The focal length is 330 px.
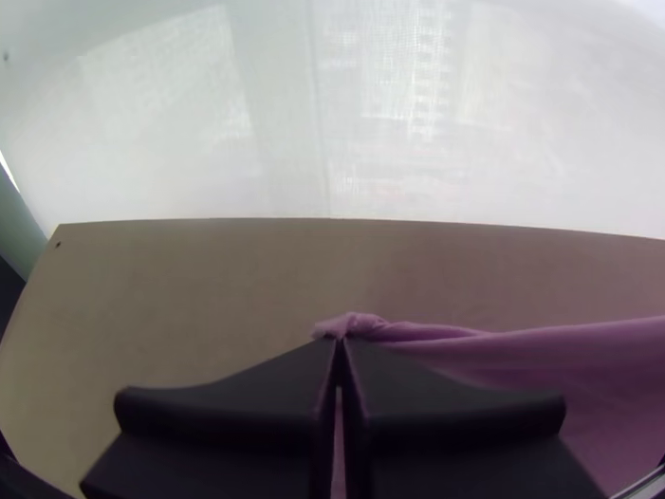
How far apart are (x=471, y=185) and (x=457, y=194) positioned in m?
0.02

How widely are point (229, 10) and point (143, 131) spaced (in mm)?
194

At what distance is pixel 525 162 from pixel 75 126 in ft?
1.94

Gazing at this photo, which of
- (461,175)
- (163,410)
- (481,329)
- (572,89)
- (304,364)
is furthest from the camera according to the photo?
(461,175)

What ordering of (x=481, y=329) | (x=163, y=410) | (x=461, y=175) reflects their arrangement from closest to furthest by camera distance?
(x=163, y=410)
(x=481, y=329)
(x=461, y=175)

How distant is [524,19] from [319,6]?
187mm

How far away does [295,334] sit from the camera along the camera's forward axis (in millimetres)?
163

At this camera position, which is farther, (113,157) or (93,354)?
(113,157)

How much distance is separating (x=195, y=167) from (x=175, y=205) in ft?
0.27

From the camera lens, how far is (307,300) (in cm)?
17.5

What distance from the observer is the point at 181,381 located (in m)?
0.15

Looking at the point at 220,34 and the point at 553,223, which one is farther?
the point at 553,223

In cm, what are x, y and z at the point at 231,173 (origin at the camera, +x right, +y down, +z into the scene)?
(-12.6, -9.6, 39.0)

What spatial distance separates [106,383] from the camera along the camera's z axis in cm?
14.6

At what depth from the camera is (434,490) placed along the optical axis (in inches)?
1.24

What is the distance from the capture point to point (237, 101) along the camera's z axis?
0.32m

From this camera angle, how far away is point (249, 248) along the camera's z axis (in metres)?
0.20

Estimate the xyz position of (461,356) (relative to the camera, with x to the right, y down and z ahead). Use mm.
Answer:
(53, 44, 122)

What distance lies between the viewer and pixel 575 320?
0.491 ft

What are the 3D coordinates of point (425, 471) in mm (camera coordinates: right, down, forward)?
(12, 29, 35)

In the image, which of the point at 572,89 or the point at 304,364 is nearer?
the point at 304,364

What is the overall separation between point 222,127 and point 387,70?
19.4cm

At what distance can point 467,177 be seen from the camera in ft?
1.15
